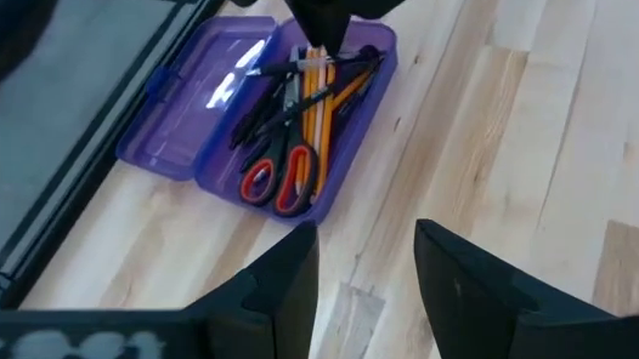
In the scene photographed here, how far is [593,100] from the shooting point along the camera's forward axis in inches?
12.53

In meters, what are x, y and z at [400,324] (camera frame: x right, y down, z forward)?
(0.061, 0.109, 0.296)

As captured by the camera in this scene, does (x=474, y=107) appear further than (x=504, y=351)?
Yes

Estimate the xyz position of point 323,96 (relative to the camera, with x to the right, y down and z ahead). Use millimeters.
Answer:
(5, -81, 382)

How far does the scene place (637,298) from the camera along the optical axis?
25.3 centimetres

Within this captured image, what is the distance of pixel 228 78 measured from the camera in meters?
0.468

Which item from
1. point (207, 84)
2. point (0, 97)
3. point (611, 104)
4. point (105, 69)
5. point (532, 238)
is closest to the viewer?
point (532, 238)

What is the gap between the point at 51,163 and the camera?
6.263 feet

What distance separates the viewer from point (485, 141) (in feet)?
1.097

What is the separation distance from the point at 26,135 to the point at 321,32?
7.603 feet

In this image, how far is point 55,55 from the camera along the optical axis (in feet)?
7.615

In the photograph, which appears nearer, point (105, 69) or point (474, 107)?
point (474, 107)

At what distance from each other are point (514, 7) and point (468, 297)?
405 millimetres

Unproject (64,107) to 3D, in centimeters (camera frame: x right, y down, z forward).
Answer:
(-131.9, -37.6, 206.7)

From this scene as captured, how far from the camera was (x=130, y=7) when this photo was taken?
2.280m

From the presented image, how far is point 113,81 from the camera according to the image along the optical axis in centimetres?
202.4

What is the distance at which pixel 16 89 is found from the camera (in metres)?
2.299

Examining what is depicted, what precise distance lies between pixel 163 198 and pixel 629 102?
17.50 inches

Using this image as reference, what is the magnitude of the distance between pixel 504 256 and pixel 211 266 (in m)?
0.252

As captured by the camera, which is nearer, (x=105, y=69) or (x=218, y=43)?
(x=218, y=43)

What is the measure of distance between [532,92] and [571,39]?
69 mm

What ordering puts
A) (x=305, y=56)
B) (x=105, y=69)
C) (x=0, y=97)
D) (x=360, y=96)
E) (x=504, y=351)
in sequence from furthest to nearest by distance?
(x=0, y=97) → (x=105, y=69) → (x=305, y=56) → (x=360, y=96) → (x=504, y=351)

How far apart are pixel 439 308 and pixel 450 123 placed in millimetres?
291
